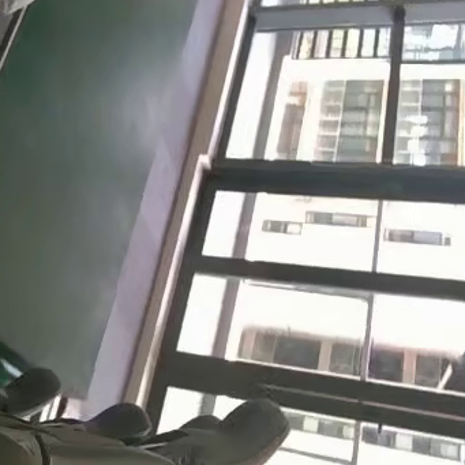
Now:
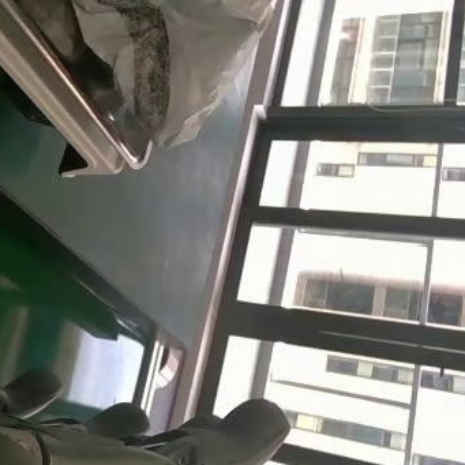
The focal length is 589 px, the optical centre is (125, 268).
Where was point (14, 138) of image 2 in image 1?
out of view
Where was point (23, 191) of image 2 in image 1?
out of view
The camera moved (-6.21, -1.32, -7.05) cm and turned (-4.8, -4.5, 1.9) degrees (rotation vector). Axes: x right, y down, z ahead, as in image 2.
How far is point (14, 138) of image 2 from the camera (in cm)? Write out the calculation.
Match in image 1: out of view, so can't triangulate
Estimated depth ≈ 36.3 cm
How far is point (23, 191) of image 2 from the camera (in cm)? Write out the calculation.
Match in image 1: out of view, so can't triangulate
Estimated depth ≈ 38.0 cm
